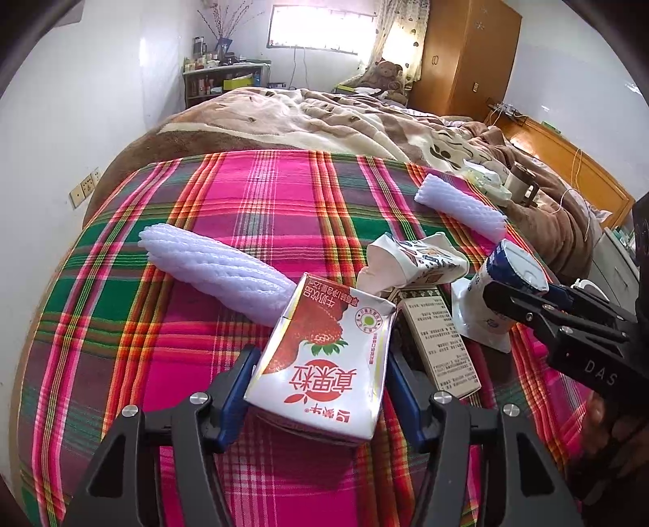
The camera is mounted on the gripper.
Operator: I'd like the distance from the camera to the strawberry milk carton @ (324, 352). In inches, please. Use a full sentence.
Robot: The distance from the camera to the strawberry milk carton @ (324, 352) is 3.9 inches.
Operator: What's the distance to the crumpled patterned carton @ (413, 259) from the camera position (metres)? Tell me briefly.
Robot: The crumpled patterned carton @ (413, 259) sits 0.128 metres from the camera.
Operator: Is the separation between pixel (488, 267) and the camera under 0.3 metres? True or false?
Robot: True.
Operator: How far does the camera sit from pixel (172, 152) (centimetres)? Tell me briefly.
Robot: The z-distance from the camera to pixel (172, 152) is 36.1 centimetres.
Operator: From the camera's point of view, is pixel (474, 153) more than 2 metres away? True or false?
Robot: False.
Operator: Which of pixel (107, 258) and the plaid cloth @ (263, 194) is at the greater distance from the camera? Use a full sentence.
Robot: Between pixel (107, 258) and the plaid cloth @ (263, 194), the greater distance from the camera belongs to the plaid cloth @ (263, 194).
